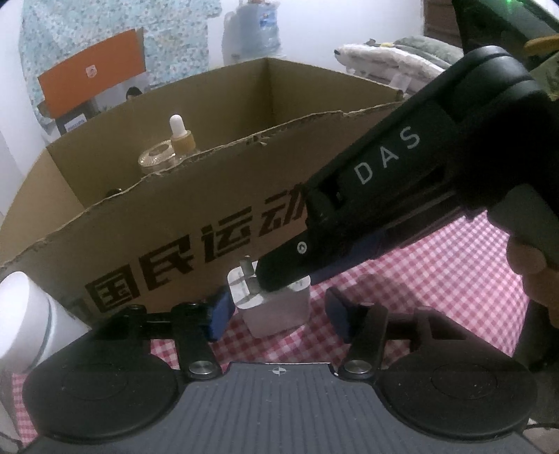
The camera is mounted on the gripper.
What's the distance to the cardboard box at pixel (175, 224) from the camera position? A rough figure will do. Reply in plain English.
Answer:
0.13 meters or so.
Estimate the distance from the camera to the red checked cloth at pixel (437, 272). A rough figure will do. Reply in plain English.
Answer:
Close to 0.17 meters.
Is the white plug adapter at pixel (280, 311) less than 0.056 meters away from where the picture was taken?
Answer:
No
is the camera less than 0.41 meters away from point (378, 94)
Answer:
Yes
